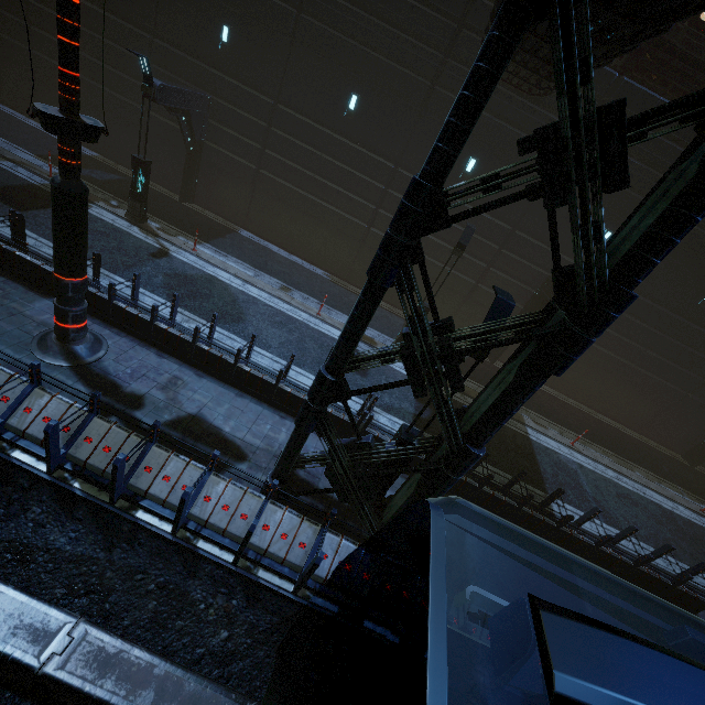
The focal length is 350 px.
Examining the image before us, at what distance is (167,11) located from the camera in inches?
587

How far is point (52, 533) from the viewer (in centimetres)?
611

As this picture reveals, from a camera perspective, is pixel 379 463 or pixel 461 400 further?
pixel 461 400

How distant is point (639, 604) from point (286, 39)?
22.9 meters

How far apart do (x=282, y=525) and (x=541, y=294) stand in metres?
15.0

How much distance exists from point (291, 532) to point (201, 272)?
413 inches

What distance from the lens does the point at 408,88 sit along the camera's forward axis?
560 inches

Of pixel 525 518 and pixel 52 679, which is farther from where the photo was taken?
pixel 525 518

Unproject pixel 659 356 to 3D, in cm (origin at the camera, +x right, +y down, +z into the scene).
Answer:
(1489, 19, 1711)

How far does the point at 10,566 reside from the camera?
5.80 metres

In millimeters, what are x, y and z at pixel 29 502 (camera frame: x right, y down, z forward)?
(-5646, 2626, 6156)

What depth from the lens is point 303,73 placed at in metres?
14.9

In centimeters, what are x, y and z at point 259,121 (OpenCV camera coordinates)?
(-422, -1046, 1598)

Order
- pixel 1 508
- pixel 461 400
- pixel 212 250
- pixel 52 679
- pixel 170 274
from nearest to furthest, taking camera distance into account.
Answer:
1. pixel 52 679
2. pixel 1 508
3. pixel 170 274
4. pixel 461 400
5. pixel 212 250

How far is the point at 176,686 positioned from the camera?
511 centimetres

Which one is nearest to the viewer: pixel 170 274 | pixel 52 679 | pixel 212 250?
pixel 52 679

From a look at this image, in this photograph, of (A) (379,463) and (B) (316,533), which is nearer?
(B) (316,533)

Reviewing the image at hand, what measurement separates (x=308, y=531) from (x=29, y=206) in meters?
14.4

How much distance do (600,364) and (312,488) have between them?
16.8m

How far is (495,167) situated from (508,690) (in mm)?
16730

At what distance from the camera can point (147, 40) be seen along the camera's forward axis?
15391 millimetres

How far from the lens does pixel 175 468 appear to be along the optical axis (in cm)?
655

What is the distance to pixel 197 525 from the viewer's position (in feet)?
20.9
